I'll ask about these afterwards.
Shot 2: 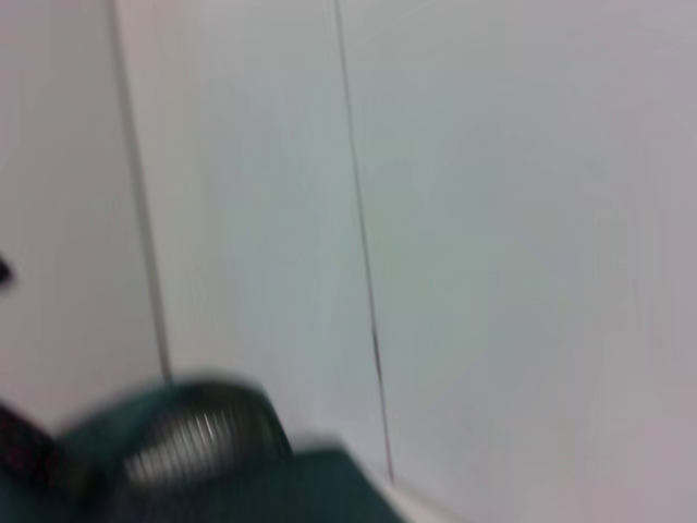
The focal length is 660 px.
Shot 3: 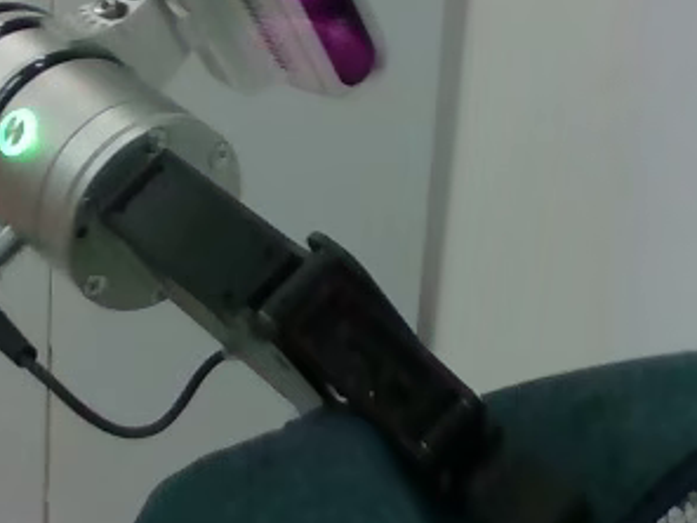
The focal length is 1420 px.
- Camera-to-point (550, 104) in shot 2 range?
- 37.9 cm.
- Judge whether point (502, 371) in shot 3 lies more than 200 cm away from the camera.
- Nope.
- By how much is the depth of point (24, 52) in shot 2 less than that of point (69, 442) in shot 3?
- 25.9 cm.
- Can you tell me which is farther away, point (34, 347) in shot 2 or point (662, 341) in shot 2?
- Point (34, 347) in shot 2.
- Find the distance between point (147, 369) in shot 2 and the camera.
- 130.5 cm.
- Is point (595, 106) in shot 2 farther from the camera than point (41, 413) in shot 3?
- Nope.
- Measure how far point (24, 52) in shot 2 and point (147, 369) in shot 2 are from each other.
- 61.2 cm.
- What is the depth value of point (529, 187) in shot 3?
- 108.5 cm.
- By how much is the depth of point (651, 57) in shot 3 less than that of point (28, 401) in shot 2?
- 34.5 cm.
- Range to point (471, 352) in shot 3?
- 120.7 cm.
